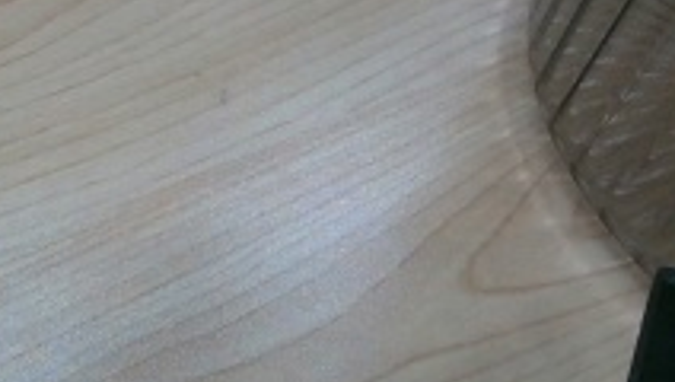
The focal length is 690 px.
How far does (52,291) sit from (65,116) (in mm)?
40

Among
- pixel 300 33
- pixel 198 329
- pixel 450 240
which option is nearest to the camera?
pixel 198 329

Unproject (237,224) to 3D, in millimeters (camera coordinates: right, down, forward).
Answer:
(-19, 6, 127)

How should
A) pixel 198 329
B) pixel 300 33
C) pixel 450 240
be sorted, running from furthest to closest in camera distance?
pixel 300 33, pixel 450 240, pixel 198 329

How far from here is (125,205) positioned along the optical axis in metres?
0.124

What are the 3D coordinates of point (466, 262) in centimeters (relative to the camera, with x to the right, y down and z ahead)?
(2.3, 1.4, 13.4)

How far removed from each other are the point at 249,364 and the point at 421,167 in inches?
2.25

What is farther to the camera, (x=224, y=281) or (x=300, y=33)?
(x=300, y=33)

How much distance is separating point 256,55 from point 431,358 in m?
0.076

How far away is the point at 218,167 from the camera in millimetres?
134

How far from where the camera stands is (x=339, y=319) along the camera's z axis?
120 mm

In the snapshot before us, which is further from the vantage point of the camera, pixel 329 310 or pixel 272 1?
pixel 272 1

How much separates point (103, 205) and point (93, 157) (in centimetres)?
1.2

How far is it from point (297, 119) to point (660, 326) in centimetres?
8.1

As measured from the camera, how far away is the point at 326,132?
14.6 centimetres

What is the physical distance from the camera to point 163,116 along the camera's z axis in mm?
139

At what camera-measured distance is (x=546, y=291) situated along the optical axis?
5.28 inches

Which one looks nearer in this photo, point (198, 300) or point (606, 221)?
point (198, 300)

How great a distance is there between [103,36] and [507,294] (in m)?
0.099

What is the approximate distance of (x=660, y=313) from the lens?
88 mm

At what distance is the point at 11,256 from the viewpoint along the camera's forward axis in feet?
0.368

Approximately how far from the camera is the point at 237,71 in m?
0.151

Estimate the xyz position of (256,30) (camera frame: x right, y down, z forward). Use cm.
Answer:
(-1.9, -3.6, 16.1)
